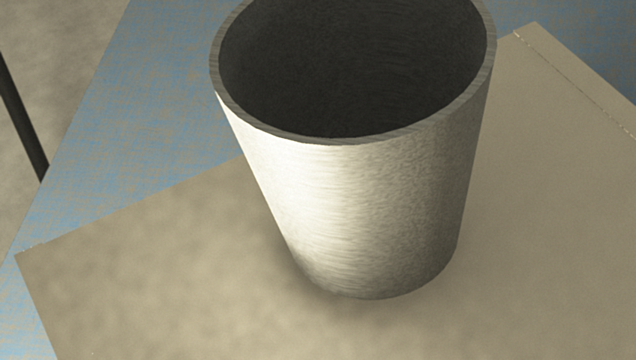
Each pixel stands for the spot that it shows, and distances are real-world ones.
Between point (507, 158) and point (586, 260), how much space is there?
5.7 cm

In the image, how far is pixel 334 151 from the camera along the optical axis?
30.0cm

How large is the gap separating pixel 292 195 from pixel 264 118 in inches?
1.89

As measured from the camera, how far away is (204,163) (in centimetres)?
104.7

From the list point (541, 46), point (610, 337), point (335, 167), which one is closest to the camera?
point (335, 167)

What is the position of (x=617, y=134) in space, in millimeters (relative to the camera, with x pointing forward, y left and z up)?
(413, -118, 18)

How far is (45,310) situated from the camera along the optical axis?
1.265 feet

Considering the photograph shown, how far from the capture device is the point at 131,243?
0.404m

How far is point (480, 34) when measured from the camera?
0.332 metres

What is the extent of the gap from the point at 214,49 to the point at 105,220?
11.1cm

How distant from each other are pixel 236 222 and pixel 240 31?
0.287 feet

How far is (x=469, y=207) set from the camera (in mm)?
396

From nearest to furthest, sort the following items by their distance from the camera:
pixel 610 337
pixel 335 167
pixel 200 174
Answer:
pixel 335 167, pixel 610 337, pixel 200 174

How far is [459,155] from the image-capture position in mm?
325

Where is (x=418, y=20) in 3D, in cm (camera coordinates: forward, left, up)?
(36.1, -3.5, 5.5)

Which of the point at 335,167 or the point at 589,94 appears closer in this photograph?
the point at 335,167

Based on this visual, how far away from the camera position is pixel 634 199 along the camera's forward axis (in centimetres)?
38.9

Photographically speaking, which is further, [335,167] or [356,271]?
[356,271]

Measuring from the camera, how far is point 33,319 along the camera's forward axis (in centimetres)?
93.6

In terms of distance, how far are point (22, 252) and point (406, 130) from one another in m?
0.182

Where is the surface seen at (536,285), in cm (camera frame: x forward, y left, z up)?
(36.8, -7.7, -3.7)

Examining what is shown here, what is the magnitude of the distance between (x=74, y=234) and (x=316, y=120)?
10.6cm
